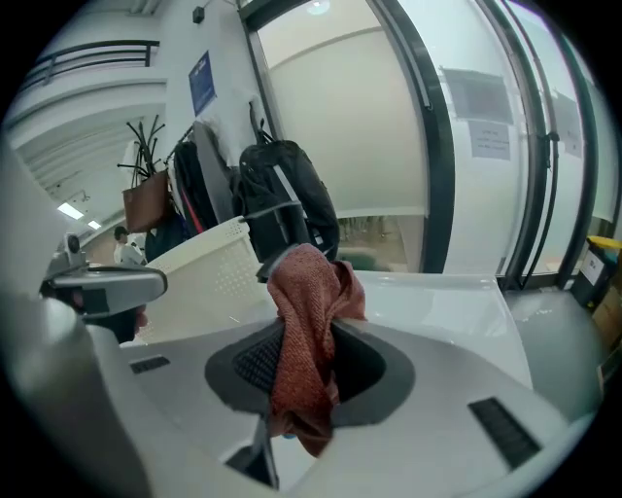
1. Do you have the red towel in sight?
Yes.
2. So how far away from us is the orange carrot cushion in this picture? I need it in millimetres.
I can't spot any orange carrot cushion.
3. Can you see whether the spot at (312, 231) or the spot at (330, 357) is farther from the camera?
The spot at (312, 231).
